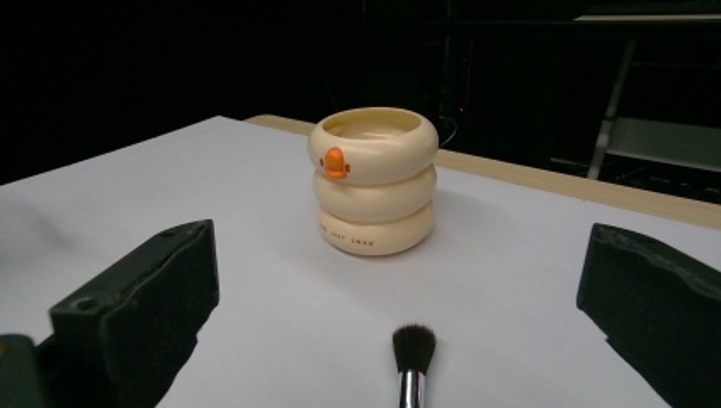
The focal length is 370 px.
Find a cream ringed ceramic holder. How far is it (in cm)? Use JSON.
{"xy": [371, 143], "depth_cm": 25.7}
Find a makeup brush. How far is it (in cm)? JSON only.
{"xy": [414, 337], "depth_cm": 21.0}
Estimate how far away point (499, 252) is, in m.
0.291
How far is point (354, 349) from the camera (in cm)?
22.3
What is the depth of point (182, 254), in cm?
6.5
